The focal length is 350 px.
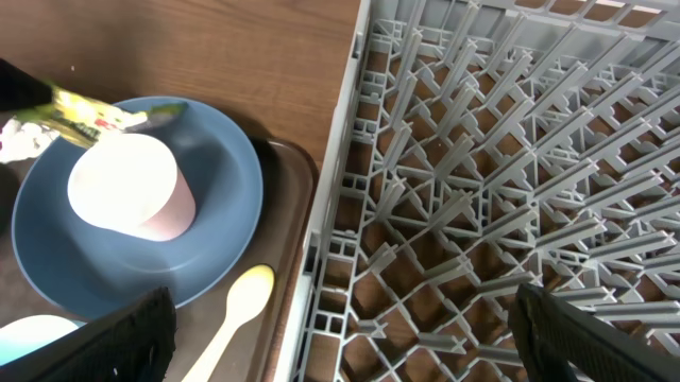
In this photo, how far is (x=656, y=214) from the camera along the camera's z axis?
1.088 feet

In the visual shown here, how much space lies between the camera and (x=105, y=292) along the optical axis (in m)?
0.29

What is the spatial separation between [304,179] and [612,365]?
0.31 metres

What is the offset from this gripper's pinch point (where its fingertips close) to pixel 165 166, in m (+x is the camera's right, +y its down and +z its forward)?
(-0.127, -0.052, 0.161)

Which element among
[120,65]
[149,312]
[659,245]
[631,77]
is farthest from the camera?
[120,65]

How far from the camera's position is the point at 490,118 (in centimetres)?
39.4

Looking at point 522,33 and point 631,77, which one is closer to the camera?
point 631,77

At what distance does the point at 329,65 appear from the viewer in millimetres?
417

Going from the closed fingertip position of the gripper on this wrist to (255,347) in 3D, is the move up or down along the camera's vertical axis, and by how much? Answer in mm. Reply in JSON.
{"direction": "down", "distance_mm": 99}

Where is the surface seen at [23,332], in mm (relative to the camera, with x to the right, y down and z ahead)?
(-193, 88, 211)

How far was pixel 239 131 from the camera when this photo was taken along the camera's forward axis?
1.035 ft

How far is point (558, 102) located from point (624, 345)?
1.340 feet

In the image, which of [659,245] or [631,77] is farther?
[631,77]

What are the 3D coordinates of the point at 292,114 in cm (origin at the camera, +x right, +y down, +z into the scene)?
(-4.9, -8.5, 38.8)

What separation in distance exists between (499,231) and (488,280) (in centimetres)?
4.7

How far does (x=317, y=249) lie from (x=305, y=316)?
0.05 metres

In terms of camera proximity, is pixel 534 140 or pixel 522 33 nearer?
pixel 534 140

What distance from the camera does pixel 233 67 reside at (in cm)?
40.7

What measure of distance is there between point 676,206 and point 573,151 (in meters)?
0.10

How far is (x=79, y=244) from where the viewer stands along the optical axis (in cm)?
30.6

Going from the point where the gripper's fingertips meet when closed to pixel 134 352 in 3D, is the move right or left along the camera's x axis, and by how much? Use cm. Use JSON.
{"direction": "left", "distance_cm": 4.7}

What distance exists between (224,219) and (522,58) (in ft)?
1.06

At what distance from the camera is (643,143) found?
1.260 feet

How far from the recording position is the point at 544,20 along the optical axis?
393 millimetres

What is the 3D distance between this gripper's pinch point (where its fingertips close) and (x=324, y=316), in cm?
21.7

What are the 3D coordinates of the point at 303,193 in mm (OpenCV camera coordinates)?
(-34, 4, 347)

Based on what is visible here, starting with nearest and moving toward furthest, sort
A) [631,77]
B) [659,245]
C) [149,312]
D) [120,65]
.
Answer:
[149,312] → [659,245] → [631,77] → [120,65]
